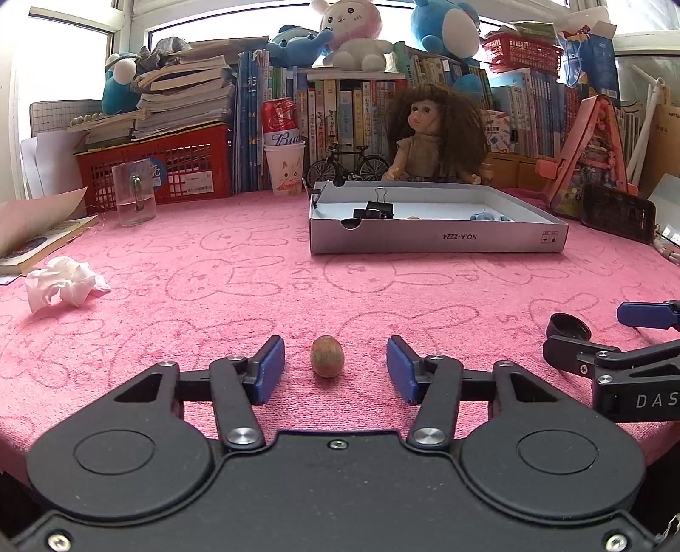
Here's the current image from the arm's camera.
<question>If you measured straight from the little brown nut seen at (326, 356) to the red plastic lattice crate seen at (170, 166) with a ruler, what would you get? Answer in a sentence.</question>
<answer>My estimate is 585 mm.</answer>
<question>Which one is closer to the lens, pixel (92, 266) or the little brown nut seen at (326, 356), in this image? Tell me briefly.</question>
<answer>The little brown nut seen at (326, 356), I think.</answer>
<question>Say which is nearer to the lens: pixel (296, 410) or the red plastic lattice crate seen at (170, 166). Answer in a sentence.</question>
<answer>It's pixel (296, 410).</answer>
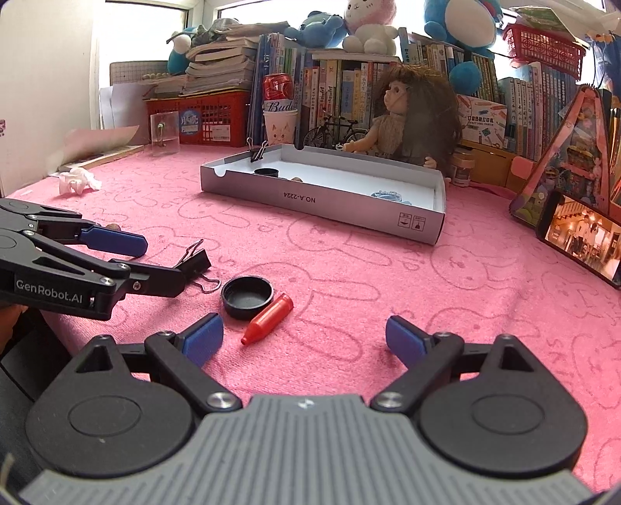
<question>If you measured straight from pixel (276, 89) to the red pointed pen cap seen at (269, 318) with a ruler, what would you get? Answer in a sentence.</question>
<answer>My estimate is 544 mm.</answer>
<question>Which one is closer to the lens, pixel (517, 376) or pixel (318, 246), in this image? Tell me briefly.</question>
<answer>Pixel (517, 376), I think.</answer>
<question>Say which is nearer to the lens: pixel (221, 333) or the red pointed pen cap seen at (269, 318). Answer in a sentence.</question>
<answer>It's pixel (221, 333).</answer>
